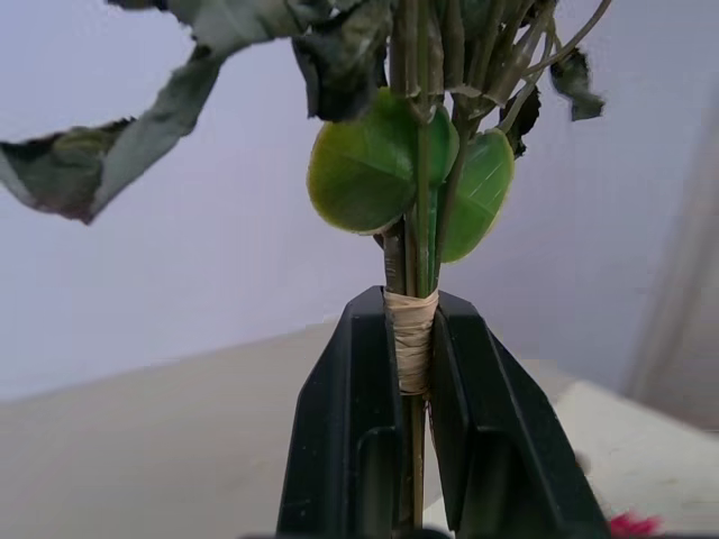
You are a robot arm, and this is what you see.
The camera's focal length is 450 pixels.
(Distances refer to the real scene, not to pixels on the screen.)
distance from point (x=497, y=143) to point (x=371, y=345) is roughly 4.9 cm
distance from point (x=354, y=321) to point (x=376, y=53) is roughly 4.5 cm
distance from point (x=455, y=309) to point (x=354, y=174) is roughly 3.2 cm
Out of point (x=376, y=53) and point (x=497, y=143), the one further from the camera is point (x=497, y=143).
Point (x=325, y=215) lies at roughly 8.3 cm from the camera.
